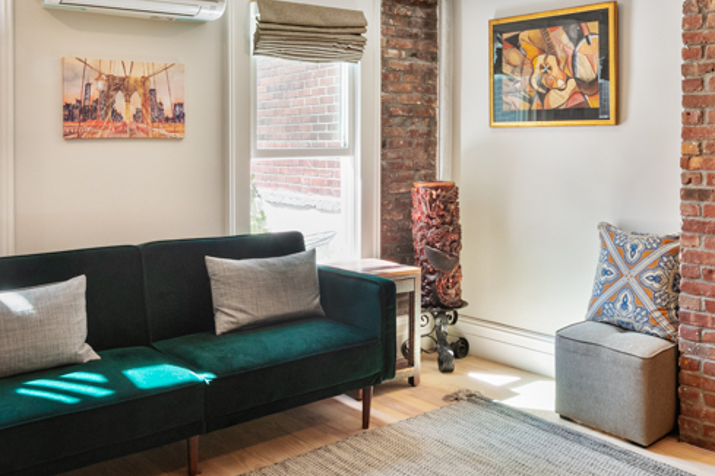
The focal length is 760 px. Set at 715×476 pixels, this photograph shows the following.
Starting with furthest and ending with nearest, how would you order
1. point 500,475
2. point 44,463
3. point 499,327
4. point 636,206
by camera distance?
point 499,327, point 636,206, point 500,475, point 44,463

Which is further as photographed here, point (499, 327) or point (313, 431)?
point (499, 327)

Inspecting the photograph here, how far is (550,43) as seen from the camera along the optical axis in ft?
14.4

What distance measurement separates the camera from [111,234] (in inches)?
148

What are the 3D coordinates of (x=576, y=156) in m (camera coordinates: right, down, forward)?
(1.25, -0.47, 4.34)

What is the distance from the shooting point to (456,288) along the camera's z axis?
4670 mm

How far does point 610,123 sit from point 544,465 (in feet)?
6.13

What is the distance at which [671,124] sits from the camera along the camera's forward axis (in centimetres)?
392

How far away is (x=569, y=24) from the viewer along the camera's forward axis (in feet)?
14.0

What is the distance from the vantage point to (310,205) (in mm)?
4723

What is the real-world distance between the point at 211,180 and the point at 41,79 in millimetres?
1007

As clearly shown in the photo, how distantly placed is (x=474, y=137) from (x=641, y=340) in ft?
5.92

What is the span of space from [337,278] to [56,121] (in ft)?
5.10

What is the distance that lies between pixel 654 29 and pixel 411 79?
1552 millimetres

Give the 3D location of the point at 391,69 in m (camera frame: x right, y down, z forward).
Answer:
(0.21, -1.09, 4.83)

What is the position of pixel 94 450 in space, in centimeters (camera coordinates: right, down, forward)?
(-96, 77, 275)

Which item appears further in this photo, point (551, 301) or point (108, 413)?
point (551, 301)

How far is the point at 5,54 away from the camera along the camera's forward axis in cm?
334

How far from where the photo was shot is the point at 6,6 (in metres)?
3.32

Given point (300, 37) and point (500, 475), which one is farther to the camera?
point (300, 37)

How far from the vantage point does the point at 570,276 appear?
4435mm

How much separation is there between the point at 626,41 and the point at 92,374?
313cm

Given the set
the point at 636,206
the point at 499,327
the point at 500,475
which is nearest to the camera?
the point at 500,475
